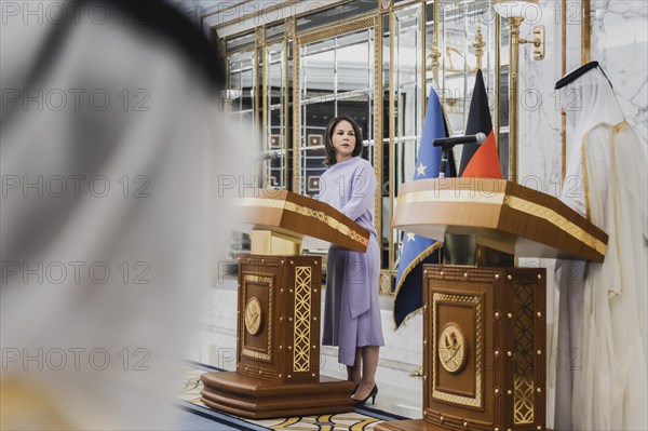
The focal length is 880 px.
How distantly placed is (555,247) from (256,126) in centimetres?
581

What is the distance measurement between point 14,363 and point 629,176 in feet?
12.3

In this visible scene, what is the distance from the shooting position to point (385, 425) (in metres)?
3.90

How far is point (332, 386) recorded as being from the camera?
503 cm

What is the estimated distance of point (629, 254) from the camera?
3855mm

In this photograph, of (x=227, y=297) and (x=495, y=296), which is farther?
(x=227, y=297)

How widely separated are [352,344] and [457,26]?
2.75m

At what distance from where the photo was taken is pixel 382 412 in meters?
5.12

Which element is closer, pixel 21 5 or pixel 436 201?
pixel 21 5

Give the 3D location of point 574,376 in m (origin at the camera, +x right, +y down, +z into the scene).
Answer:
(1.14, 0.73, 4.02)

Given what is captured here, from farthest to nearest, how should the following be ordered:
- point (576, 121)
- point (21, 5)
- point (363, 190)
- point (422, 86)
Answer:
point (422, 86) > point (363, 190) > point (576, 121) > point (21, 5)

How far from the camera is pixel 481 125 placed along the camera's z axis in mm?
5535

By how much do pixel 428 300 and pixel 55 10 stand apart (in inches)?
133

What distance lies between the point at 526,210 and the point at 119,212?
2920 millimetres

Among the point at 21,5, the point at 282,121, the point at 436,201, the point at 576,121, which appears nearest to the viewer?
the point at 21,5

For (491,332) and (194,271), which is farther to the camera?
(491,332)

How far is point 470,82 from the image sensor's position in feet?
21.4

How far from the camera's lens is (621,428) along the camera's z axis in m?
3.80

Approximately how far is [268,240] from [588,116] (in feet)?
6.21

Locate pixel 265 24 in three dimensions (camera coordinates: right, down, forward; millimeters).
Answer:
(-601, -1952, 9023)

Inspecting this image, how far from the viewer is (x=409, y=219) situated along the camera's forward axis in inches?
137

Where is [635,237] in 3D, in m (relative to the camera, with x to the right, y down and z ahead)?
(1.39, 0.10, 3.93)

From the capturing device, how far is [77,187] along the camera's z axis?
23.0 inches
